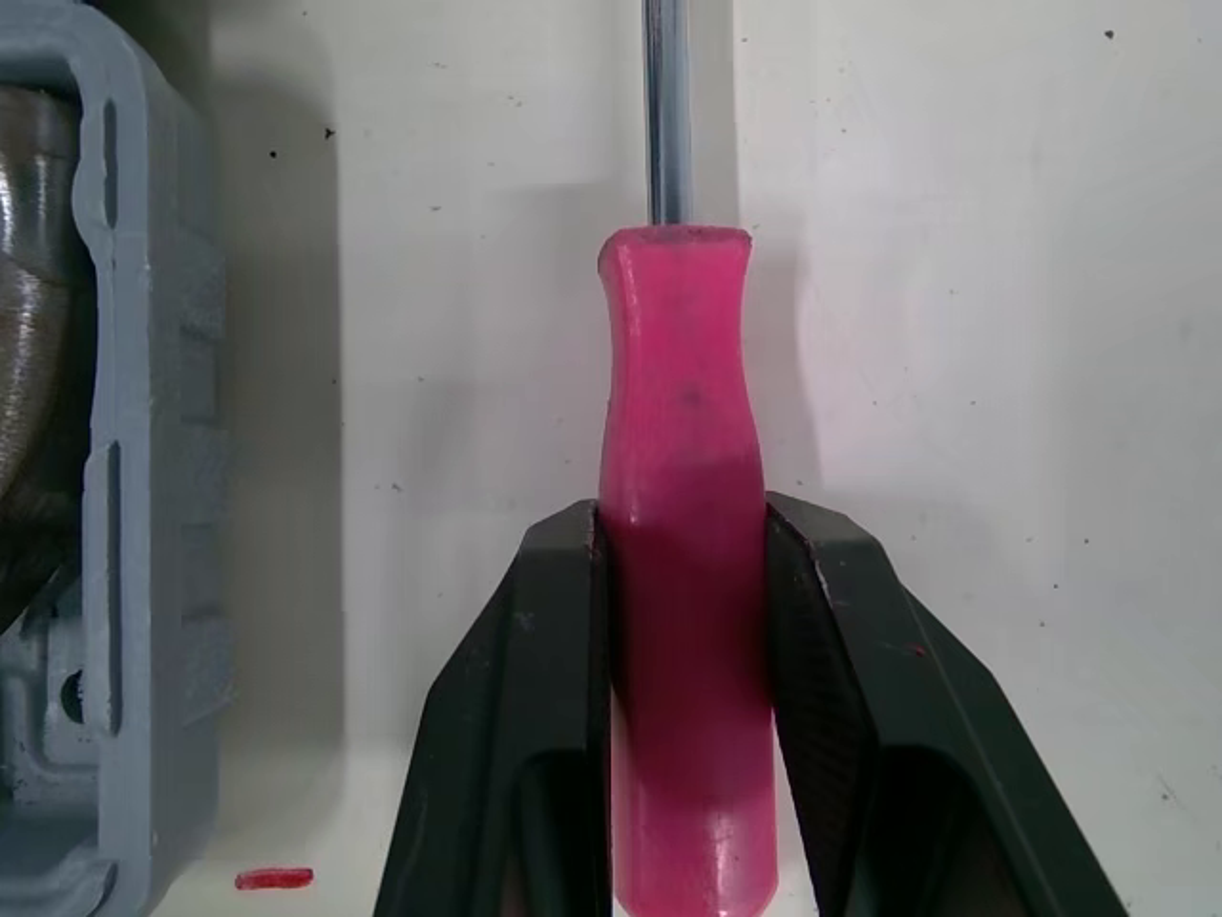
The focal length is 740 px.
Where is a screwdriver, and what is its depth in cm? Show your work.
Pixel: (676, 344)
Edges: (602, 462), (758, 456)
Size in pixels = sqrt((758 - 602)**2 + (462 - 456)**2) = 156 px
Actual size ~ 1.9 cm
Depth = focal length * actual size / size in pixels = 740 * 1.9 / 156 = 9.0 cm
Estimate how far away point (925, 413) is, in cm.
10.5
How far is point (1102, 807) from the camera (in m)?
0.103
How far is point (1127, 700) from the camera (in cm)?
10.3
